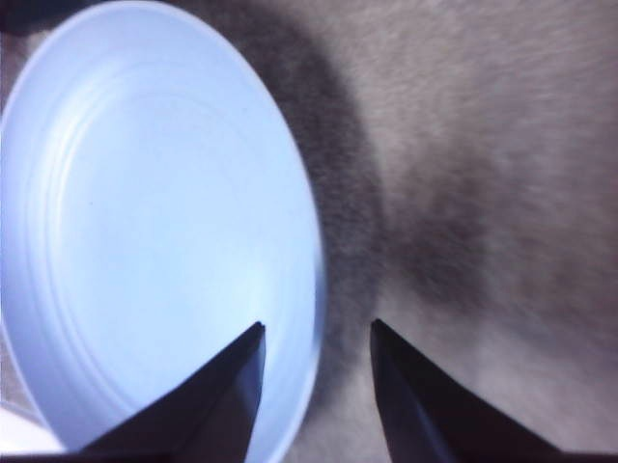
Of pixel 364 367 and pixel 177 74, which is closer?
pixel 364 367

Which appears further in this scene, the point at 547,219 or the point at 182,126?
the point at 182,126

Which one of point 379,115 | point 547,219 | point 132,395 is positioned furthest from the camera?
point 132,395

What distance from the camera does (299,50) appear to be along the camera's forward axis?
0.502ft

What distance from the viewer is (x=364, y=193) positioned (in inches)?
5.71

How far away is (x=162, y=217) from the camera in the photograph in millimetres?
191

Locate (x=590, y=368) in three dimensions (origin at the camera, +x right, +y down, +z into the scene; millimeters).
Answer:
(72, 37, 116)

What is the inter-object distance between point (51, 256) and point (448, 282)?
20.1cm

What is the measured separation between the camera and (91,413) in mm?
209

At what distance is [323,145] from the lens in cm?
15.1

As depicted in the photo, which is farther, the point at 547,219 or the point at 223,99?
the point at 223,99

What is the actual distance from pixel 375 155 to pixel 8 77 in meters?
0.229

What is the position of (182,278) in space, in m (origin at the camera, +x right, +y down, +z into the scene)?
(-0.057, 0.020, 0.187)

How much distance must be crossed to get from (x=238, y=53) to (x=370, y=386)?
0.126 metres

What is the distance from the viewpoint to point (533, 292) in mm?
122

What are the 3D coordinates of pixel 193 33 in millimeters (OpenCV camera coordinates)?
(-44, -71, 158)

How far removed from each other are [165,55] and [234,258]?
3.29 inches

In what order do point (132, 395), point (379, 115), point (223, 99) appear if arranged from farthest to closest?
point (132, 395) → point (223, 99) → point (379, 115)

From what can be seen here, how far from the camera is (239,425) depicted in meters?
0.093

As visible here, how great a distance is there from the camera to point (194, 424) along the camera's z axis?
0.236 ft

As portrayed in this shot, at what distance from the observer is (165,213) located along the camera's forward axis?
19.0cm

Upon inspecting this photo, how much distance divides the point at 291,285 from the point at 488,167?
0.255 ft

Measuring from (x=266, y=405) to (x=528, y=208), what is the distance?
0.112 meters
